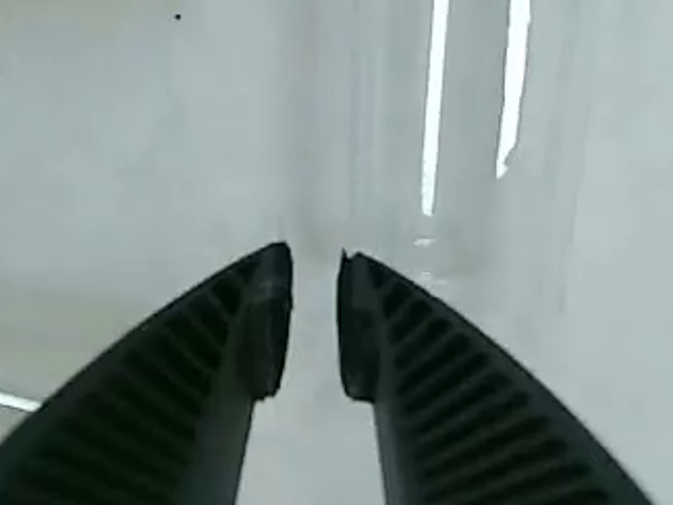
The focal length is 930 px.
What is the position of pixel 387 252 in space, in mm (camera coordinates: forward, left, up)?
(201, -11, 0)

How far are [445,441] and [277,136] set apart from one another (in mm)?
102

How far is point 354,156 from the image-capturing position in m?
0.192

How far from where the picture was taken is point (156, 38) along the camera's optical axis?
0.597 ft

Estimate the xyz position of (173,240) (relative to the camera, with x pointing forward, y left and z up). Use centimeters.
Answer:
(20.0, 3.5, 0.3)

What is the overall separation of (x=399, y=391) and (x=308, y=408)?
0.359ft

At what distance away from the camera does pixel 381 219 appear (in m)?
0.198

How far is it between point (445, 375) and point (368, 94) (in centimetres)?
8.9

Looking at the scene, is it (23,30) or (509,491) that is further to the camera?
(23,30)

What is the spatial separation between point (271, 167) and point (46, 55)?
1.93 inches

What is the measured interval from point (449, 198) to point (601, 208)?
0.033 m

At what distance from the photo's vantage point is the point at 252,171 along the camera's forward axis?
0.193 m

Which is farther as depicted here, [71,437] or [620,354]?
[620,354]

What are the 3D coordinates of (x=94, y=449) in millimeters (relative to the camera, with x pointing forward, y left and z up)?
(97, 24, -20)

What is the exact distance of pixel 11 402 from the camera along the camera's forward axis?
0.217m

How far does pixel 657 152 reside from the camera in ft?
0.630

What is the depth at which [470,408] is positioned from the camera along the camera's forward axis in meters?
0.105

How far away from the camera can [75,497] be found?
91mm

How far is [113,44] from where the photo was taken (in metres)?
0.182

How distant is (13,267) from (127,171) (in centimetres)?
3.4

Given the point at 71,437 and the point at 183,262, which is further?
the point at 183,262
